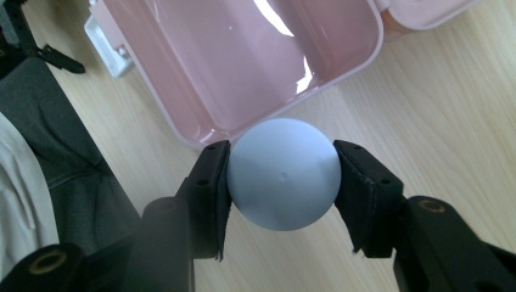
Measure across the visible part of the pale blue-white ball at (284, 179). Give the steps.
Actual span ≈ 3.9 cm
Opposite edges: (284, 118), (284, 230)
Span in pixels = 230 − 118 = 112 px
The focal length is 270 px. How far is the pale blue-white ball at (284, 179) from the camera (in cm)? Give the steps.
Depth = focal length × actual span ÷ span in pixels = 270 × 3.9 ÷ 112 = 9.4 cm
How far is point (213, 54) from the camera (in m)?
0.297
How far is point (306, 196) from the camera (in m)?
0.091
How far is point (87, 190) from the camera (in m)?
0.398
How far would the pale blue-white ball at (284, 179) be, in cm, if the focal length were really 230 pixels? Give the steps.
Depth = focal length × actual span ÷ span in pixels = 230 × 3.9 ÷ 112 = 8.0 cm
